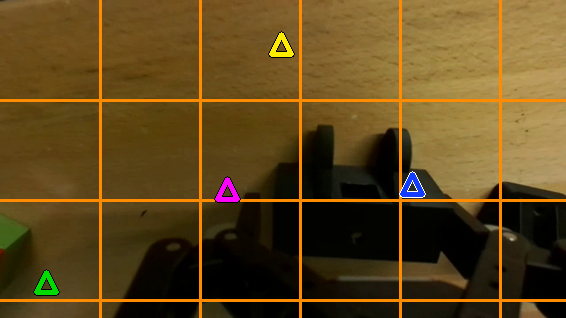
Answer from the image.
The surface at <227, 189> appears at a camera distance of 17.7 cm.
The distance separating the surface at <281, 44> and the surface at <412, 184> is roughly 8.8 cm.
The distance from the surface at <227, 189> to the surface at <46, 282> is 14.8 cm.
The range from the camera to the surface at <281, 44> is 14.2 cm.
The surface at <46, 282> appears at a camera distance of 21.6 cm.
